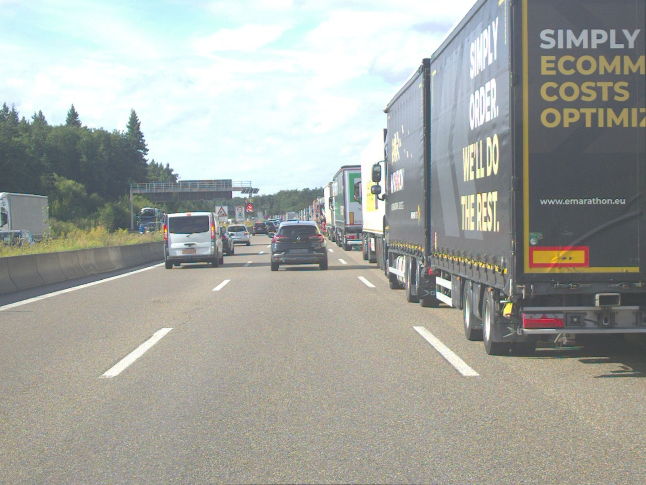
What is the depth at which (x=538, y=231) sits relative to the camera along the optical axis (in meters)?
12.9

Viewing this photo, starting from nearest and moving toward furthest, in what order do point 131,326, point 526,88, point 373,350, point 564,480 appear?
point 564,480 < point 526,88 < point 373,350 < point 131,326

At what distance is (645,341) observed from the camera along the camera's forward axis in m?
15.0

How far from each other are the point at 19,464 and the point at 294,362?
640 centimetres

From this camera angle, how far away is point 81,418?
1082 cm

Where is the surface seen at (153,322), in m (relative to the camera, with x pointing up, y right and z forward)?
(-1.20, -2.56, 20.90)

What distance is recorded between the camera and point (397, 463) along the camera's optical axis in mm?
8850

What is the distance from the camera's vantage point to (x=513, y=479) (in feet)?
26.9

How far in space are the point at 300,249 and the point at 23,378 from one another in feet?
93.2

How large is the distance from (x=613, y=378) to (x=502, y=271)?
1796 mm

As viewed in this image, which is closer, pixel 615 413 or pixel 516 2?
pixel 615 413

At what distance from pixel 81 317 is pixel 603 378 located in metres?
11.0

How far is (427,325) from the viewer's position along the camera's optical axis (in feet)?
65.0

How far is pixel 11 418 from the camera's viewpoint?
10.9m

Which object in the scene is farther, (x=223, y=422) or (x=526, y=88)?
(x=526, y=88)

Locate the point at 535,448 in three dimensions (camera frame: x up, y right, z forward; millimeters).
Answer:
(-1381, 1436, 9366)

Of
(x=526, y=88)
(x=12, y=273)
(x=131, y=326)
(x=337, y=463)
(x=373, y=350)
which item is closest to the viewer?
(x=337, y=463)

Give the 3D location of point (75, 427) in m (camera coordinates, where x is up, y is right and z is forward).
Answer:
(-1.37, -1.85, 10.31)

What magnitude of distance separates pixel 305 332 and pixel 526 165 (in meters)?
6.69

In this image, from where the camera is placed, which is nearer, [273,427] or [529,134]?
[273,427]

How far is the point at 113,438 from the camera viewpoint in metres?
9.93

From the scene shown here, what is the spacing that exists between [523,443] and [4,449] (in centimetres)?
356

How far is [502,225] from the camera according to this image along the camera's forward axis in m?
14.6
